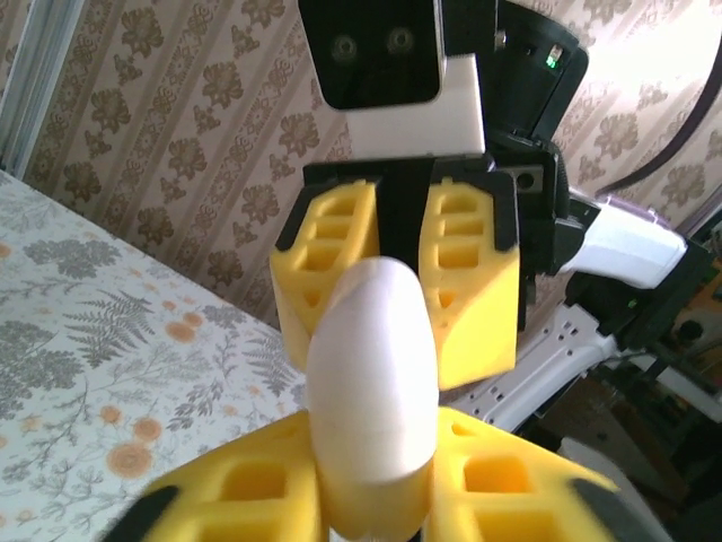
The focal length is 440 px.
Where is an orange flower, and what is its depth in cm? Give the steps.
Location: (129, 460)
Endpoints: (129, 443), (129, 478)
Apparent size = 478 - 443 = 35 px
True size ~ 3.4 cm
Distance = focal length * true size / apparent size = 440 * 3.4 / 35 = 42.7 cm
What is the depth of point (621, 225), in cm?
34.3
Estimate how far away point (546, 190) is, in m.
0.162
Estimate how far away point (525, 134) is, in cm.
22.1
